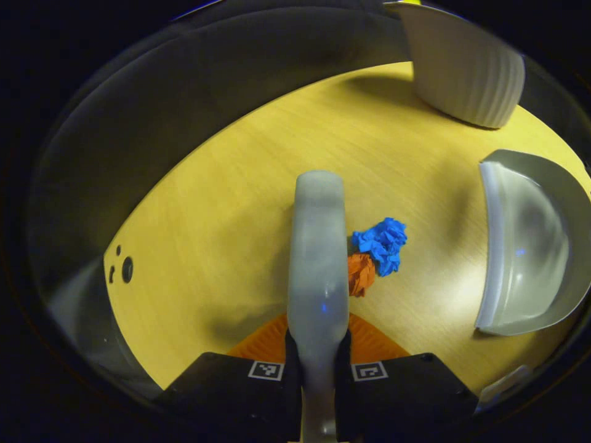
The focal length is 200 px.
<question>For this image, is the camera closer to the crumpled blue paper seen at (381, 244) or not, when compared with pixel (281, 171)?</question>
<answer>yep</answer>
<question>What's the camera's distance to the orange paper seen at (359, 274) (meters)?</question>
<answer>0.135</answer>
<question>depth of the grey broom seen at (318, 258)
Answer in meters.</question>
<answer>0.110</answer>
<question>Is it the case that pixel (218, 160) is closer to the camera than the wooden desktop seen at (217, 234)?</question>
<answer>nope</answer>
<question>If I'm looking through this camera, how far away is pixel (446, 146) (meters)?</question>
<answer>0.171</answer>
